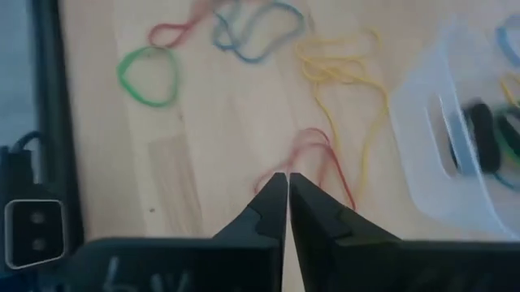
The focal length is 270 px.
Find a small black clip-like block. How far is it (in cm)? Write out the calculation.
Location: (35, 225)
Edge pixels: (35, 199), (35, 264)
Apparent size = 264 - 199 = 65 px
True size ≈ 4.2 cm
Distance = focal length · true size / apparent size = 270 · 4.2 / 65 = 17.4 cm
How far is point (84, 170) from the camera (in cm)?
21.7
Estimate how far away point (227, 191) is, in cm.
21.6
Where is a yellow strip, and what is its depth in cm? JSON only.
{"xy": [323, 69], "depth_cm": 24.3}
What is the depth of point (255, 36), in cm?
24.9
